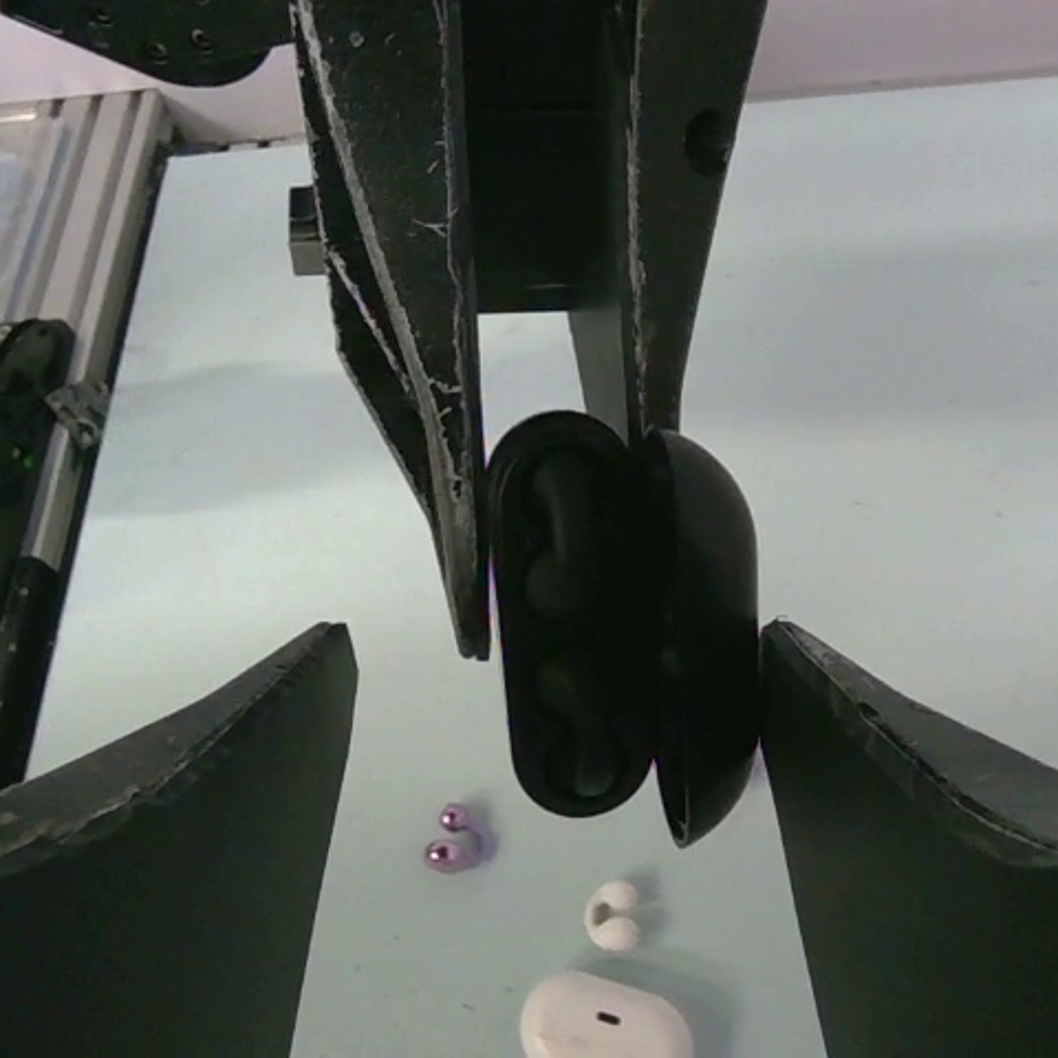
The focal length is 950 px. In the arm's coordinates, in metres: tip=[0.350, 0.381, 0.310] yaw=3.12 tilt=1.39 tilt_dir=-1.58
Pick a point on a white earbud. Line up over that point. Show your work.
White earbud: at (605, 915)
Where the gripper would land: (553, 641)
Gap right in the picture: about 0.003 m
Gap up in the picture: about -0.007 m
Picture right, in the arm's axes = (cos(yaw), sin(yaw)) = (cos(3.12), sin(3.12)) = (-1.000, 0.022)
Picture up, in the arm's axes = (-sin(yaw), cos(yaw)) = (-0.022, -1.000)
Move = gap right * picture right + gap up * picture up = 0.003 * (-1.000, 0.022) + (-0.007) * (-0.022, -1.000) = (-0.003, 0.007) m
New position = tip + move = (0.350, 0.381) + (-0.003, 0.007) = (0.347, 0.388) m
Length of the move = sqrt((-0.003)^2 + 0.007^2) = 0.008 m
Lined up before the move (within 0.02 m)? 0.008 < 0.02, so yes
